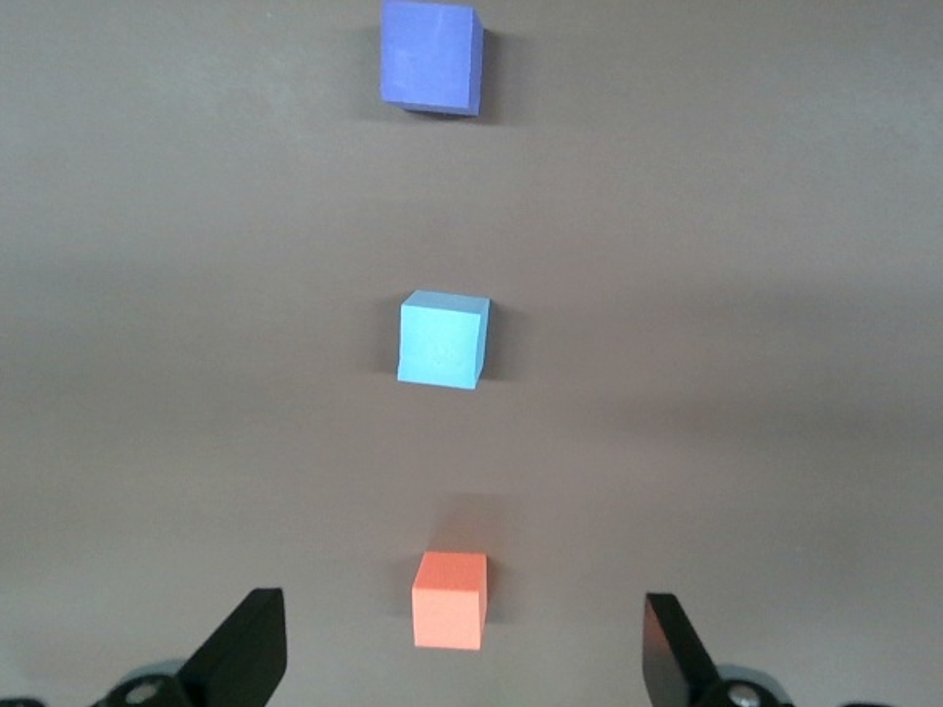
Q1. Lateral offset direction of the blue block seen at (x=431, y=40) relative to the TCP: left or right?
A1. Left.

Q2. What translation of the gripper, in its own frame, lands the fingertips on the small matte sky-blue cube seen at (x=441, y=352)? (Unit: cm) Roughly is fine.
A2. 4 centimetres left; 5 centimetres up; 31 centimetres forward.

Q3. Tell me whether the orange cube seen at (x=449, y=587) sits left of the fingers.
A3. Yes.

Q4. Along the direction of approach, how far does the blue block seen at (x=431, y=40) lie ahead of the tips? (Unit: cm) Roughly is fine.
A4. 26 centimetres.

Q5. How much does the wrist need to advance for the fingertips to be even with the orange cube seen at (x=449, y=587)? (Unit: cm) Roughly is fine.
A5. 37 centimetres.

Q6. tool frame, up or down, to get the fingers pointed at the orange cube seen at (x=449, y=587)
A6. Down.

